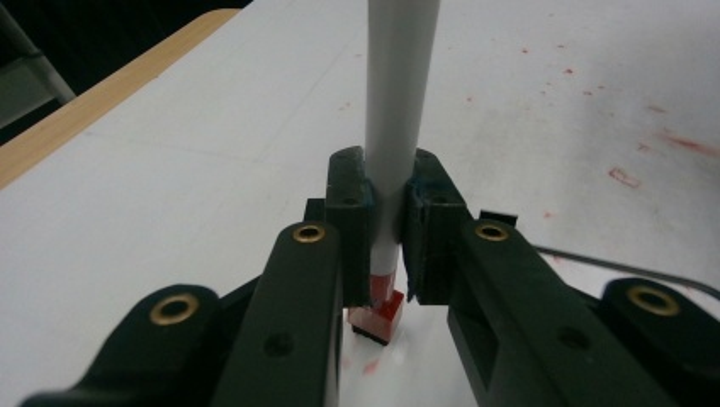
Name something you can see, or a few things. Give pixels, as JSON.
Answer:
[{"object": "white marker", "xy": [399, 102]}]

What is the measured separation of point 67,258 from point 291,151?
0.422 ft

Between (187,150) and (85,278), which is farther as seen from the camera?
(187,150)

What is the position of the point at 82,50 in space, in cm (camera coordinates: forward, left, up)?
(144.6, 110.0, 61.0)

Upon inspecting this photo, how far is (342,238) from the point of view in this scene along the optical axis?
0.081 metres

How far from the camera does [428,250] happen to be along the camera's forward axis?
0.082m

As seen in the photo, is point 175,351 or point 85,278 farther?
point 85,278

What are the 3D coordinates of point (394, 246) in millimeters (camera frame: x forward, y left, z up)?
(100, -9, -12)

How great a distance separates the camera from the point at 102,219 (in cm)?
20.2

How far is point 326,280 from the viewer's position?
0.205ft

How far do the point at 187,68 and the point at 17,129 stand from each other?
54.74 inches

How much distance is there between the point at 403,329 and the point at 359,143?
0.393 ft

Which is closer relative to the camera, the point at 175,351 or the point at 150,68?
the point at 175,351

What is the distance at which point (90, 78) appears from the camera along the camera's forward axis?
1457 millimetres

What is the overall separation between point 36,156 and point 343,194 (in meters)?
0.304

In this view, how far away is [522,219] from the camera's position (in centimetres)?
16.9

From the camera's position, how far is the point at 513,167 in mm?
193

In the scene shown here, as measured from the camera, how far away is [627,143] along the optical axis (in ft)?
0.639
